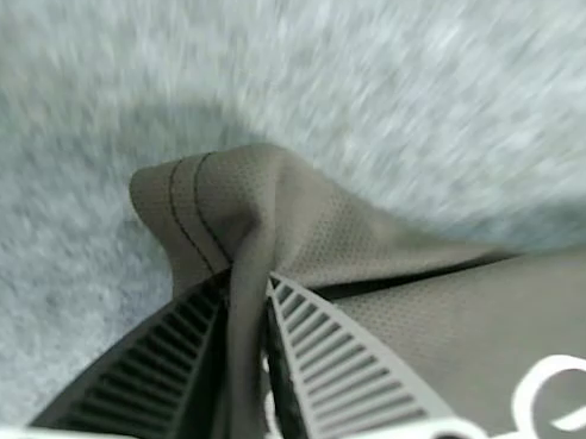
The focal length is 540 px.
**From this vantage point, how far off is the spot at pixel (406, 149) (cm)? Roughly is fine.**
about 15 cm

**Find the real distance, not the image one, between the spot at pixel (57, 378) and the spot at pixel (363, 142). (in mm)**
about 101 mm

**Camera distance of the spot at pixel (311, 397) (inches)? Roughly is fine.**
about 3 in

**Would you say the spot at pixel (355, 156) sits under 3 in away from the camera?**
no

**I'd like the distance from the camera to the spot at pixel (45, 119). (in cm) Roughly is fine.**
about 13 cm

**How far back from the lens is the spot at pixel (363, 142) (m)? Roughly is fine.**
about 0.15 m

